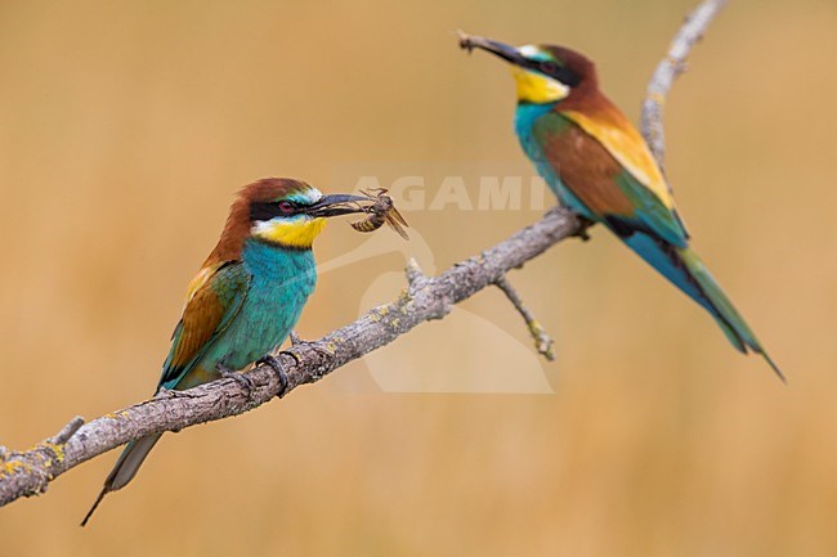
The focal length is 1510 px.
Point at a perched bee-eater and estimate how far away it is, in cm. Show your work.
Pixel: (244, 293)
Opposite edges: (84, 522), (313, 188)
Size in pixels = sqrt((313 - 84)**2 + (522 - 188)**2) = 405 px
True size ~ 22.0 cm
Distance = focal length * true size / size in pixels = 1510 * 22.0 / 405 = 82.0 cm
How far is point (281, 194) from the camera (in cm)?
74.5
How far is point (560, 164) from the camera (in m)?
1.220
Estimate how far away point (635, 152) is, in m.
1.160
